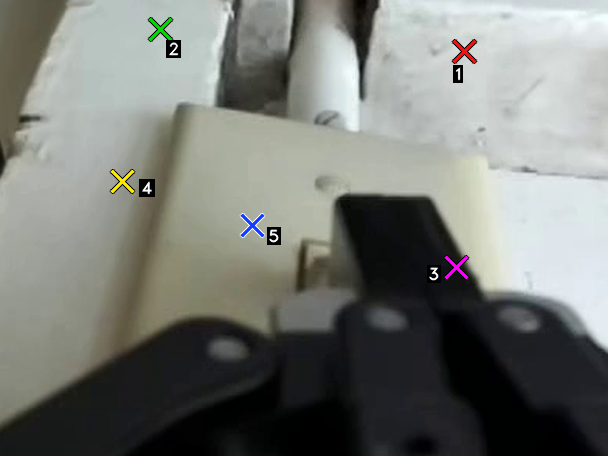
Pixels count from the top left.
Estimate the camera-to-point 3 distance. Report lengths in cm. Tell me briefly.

Estimated at 14.7 cm.

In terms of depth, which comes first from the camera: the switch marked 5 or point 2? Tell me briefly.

That would be the switch marked 5.

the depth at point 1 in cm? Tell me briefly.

30.6 cm or so.

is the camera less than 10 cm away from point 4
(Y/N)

N

